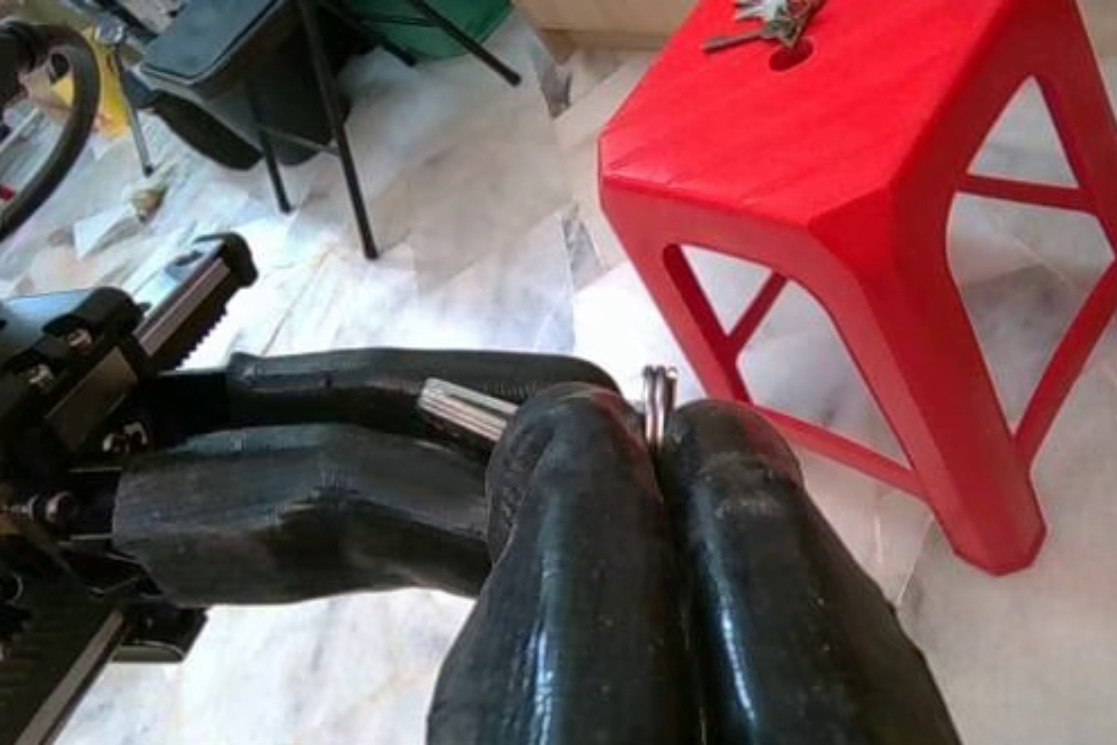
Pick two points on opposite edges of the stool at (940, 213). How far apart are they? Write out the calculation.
Real span ≈ 44.6 cm
Edge pixels: (673, 40), (1107, 321)
Apparent span = √((1107 - 673)² + (321 - 40)²) = 517 px
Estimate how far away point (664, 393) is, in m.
0.106
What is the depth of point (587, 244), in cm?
136.4
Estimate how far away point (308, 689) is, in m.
1.143
